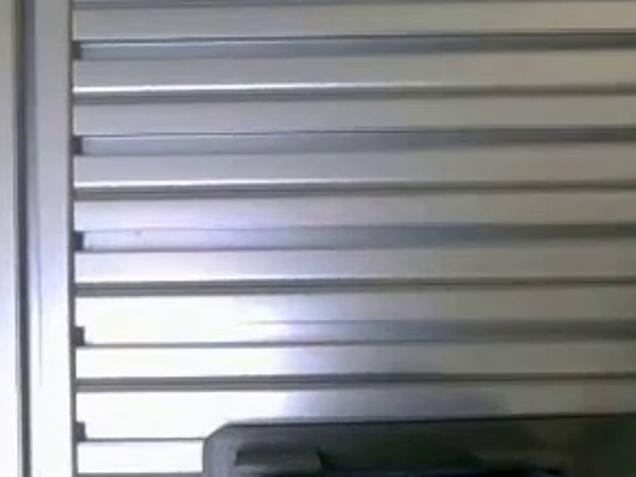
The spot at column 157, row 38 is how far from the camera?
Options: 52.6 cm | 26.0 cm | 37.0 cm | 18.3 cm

37.0 cm

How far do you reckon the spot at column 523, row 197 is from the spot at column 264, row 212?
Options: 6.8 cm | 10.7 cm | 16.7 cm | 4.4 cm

10.7 cm

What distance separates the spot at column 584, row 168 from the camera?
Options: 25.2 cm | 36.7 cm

36.7 cm

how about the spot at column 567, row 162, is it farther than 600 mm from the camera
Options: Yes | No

No

